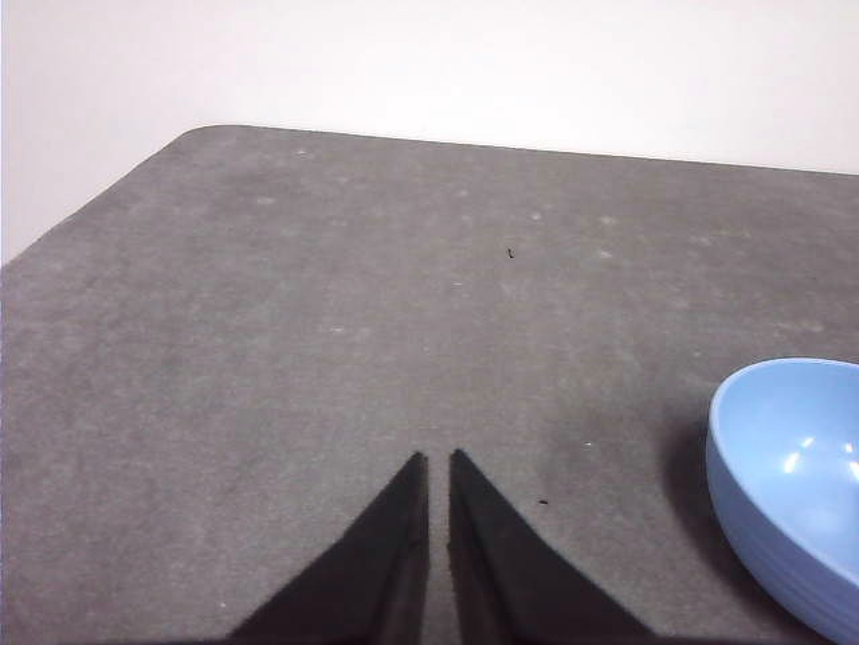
L/R of the blue bowl located at [783, 442] w.r.t. gripper: Right.
end effector to the blue bowl located at [783, 442] axial: 142 mm.
